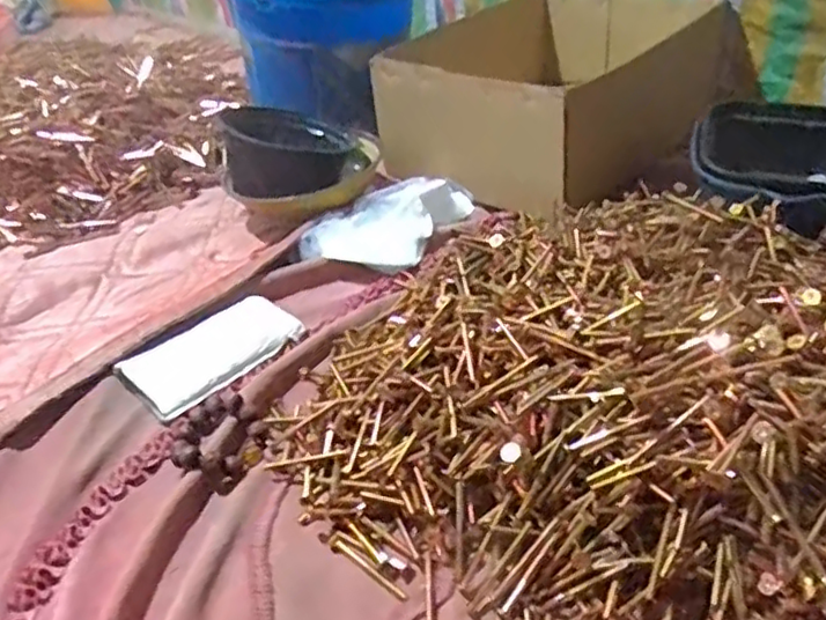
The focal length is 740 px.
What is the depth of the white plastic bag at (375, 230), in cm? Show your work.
Edges: (301, 260), (470, 193)
Real span ≈ 21.1 cm
Span in pixels = √((470 − 301)² + (260 − 193)²) = 182 px
Depth = focal length × real span / span in pixels = 740 × 21.1 / 182 = 85.8 cm
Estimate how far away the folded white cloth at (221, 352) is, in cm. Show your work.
Edges: (136, 394), (294, 315)
Real span ≈ 16.9 cm
Span in pixels = √((294 − 136)² + (394 − 315)²) = 177 px
Depth = focal length × real span / span in pixels = 740 × 16.9 / 177 = 70.7 cm
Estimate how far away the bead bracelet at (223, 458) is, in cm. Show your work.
Edges: (241, 395), (185, 471)
Real span ≈ 7.8 cm
Span in pixels = √((241 − 185)² + (471 − 395)²) = 94 px
Depth = focal length × real span / span in pixels = 740 × 7.8 / 94 = 61.4 cm
